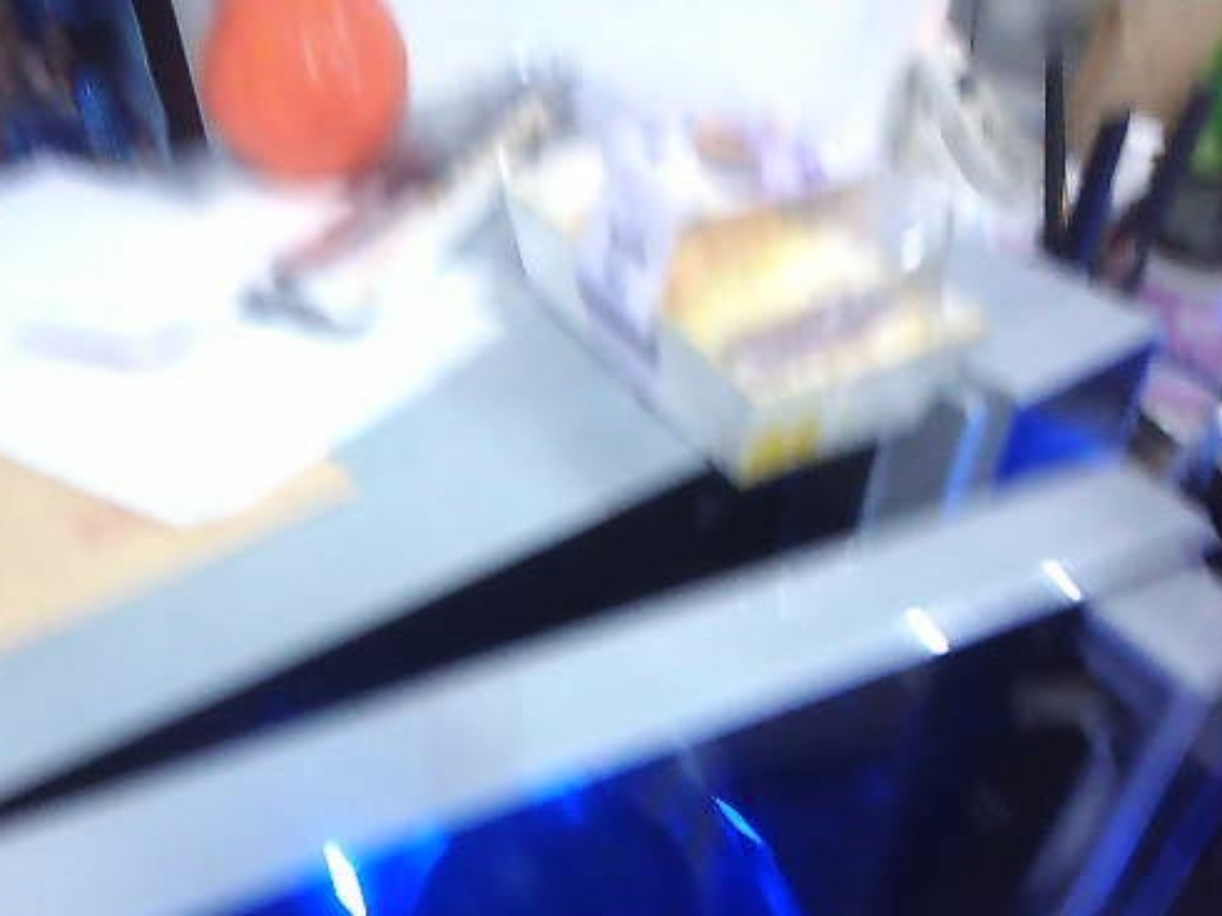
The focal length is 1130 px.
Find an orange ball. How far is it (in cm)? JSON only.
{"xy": [299, 75], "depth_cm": 39.4}
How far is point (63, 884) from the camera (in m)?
0.213
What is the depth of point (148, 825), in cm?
22.2
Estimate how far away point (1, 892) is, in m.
0.212
